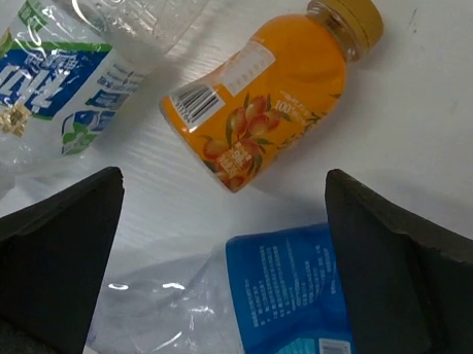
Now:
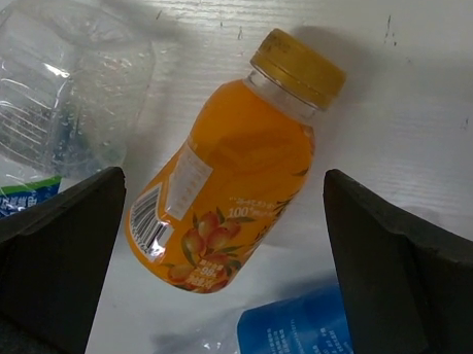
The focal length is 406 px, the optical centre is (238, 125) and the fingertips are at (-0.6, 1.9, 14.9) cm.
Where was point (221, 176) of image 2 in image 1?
[278, 70]
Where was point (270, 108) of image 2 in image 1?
[326, 34]
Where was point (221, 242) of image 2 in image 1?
[259, 130]
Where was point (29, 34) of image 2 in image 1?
out of view
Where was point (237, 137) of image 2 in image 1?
[299, 44]
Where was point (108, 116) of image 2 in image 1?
[164, 18]
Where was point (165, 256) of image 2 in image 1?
[207, 127]
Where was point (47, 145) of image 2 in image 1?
[114, 10]
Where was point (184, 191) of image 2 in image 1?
[246, 71]
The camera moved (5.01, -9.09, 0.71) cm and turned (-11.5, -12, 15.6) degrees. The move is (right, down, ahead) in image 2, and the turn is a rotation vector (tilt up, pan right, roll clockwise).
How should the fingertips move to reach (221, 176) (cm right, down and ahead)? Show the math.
In image 1: (278, 70)
Lens distortion: small
Corrected for the turn = (278, 70) rotated by (11.5, 12, -15.6) degrees = (341, -42)
Disparity in y = -42 − 176 = -218 px
Pixels from centre = -42 − 125 = -167 px
Depth = (focal length × move down − pixels from centre × move ahead) ÷ disparity = (406 × (-9.09) − (-167) × 0.71) ÷ (-218) = (-3690.54 − (-118.57)) ÷ (-218) = -3571.97 ÷ (-218) = 16.4 cm
Right of the camera = (x − centre x) × depth ÷ focal length = (221 − 238) × 16.4 ÷ 406 = -0.7 cm
Down from the camera = (y − centre y) × depth ÷ focal length = (176 − 125) × 16.4 ÷ 406 = 2.1 cm
Offset = (right, down, depth) − fingertips = (-0.7, 2.1, 16.4) − (-0.6, 1.9, 14.9) = (-0.1, 0.2, 1.5) cm
Between the fingers? maybe
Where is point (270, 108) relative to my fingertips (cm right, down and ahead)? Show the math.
In image 1: (326, 34)
Lens distortion: small
Corrected for the turn = (326, 34) rotated by (11.5, 12, -15.6) degrees = (386, -103)
Disparity in y = -103 − 108 = -211 px
Pixels from centre = -103 − 125 = -228 px
Depth = (focal length × move down − pixels from centre × move ahead) ÷ disparity = (406 × (-9.09) − (-228) × 0.71) ÷ (-211) = (-3690.54 − (-161.88)) ÷ (-211) = -3528.66 ÷ (-211) = 16.7 cm
Right of the camera = (x − centre x) × depth ÷ focal length = (270 − 238) × 16.7 ÷ 406 = 1.3 cm
Down from the camera = (y − centre y) × depth ÷ focal length = (108 − 125) × 16.7 ÷ 406 = -0.7 cm
Offset = (right, down, depth) − fingertips = (1.3, -0.7, 16.7) − (-0.6, 1.9, 14.9) = (1.9, -2.6, 1.8) cm
Between the fingers? no
